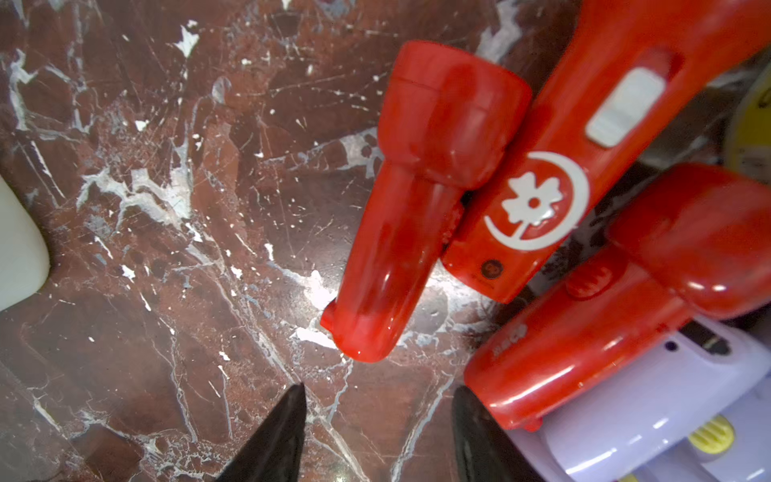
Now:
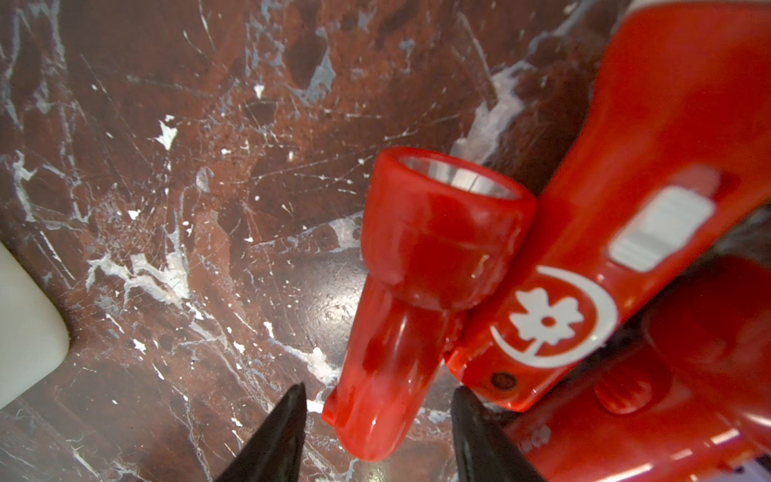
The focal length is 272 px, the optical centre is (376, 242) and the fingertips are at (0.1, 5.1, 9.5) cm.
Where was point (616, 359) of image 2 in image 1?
[584, 261]
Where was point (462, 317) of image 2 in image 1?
[460, 209]
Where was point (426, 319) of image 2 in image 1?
[434, 193]
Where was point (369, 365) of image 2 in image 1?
[375, 253]
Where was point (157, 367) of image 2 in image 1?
[145, 297]
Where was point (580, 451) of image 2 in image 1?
[550, 337]
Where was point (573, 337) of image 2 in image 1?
[553, 216]
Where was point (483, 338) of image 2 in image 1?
[477, 230]
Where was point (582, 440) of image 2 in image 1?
[553, 327]
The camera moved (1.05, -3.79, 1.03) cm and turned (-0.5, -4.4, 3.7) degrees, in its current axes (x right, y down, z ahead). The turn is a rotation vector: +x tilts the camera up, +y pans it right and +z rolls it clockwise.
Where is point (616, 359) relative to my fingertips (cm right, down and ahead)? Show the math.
In image 1: (584, 261)
Lens distortion: small
Without the rotation = (584, 261) rotated by (0.5, 4.4, -3.7) degrees = (620, 245)
Parallax in y = 245 - 359 = -114 px
Pixels from centre = 245 - 242 = 3 px
Depth = (focal length * move down - pixels from centre * move ahead) / parallax = (272 * (-3.79) - 3 * 1.03) / (-114) = (-1030.88 - 3.09) / (-114) = -1033.97 / (-114) = 9.1 cm
Right of the camera ≈ 8.1 cm
Down from the camera ≈ 3.6 cm
From the fingertips = (right, down, depth) - fingertips = (8.1, 3.6, 9.1) - (0.1, 5.1, 9.5) = (8.0, -1.5, -0.4) cm
Is that point where the fingertips would close? no
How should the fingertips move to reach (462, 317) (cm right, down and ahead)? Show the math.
In image 1: (460, 209)
Lens distortion: small
Without the rotation = (460, 209) rotated by (0.5, 4.4, -3.7) degrees = (481, 199)
Parallax in y = 199 - 317 = -118 px
Pixels from centre = 199 - 242 = -43 px
Depth = (focal length * move down - pixels from centre * move ahead) / parallax = (272 * (-3.79) - (-43) * 1.03) / (-118) = (-1030.88 - (-44.29)) / (-118) = -986.59 / (-118) = 8.4 cm
Right of the camera = (x - centre x) * depth / focal length = (462 - 376) * 8.4 / 272 = 2.7 cm
Down from the camera = (y - centre y) * depth / focal length = (317 - 242) * 8.4 / 272 = 2.3 cm
From the fingertips = (right, down, depth) - fingertips = (2.7, 2.3, 8.4) - (0.1, 5.1, 9.5) = (2.6, -2.8, -1.1) cm
Is that point where the fingertips would close? no
